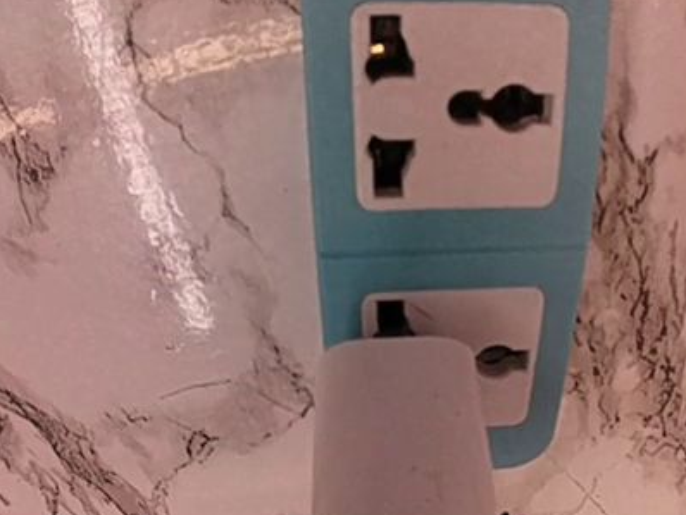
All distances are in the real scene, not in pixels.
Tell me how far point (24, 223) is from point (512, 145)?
0.378ft

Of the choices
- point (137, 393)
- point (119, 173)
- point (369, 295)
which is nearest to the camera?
point (369, 295)

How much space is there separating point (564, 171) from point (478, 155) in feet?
0.05

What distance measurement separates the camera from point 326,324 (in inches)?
4.26

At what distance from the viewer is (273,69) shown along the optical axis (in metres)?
0.12

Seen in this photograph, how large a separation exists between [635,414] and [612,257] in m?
0.06

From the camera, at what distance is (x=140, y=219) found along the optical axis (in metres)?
0.13

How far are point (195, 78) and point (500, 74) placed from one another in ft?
0.21

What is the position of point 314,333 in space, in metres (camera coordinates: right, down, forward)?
(-0.007, 0.019, 0.146)

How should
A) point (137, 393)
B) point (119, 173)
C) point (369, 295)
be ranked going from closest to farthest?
point (369, 295)
point (119, 173)
point (137, 393)

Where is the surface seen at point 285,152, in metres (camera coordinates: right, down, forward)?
(-0.012, -0.022, 0.125)

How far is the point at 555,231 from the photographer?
0.10 meters

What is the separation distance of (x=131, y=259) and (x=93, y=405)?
5.3 cm

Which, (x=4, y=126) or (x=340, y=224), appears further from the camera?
(x=4, y=126)

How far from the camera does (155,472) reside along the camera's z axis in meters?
0.17

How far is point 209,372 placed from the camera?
0.500 ft

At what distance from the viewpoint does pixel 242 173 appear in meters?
0.13

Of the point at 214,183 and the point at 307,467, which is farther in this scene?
the point at 307,467

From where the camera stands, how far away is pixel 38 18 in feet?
0.37

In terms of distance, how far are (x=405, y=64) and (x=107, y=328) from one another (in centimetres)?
10.5

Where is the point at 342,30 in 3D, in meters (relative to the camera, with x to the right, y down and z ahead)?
(0.000, -0.034, 0.085)

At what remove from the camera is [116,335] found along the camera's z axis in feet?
0.49
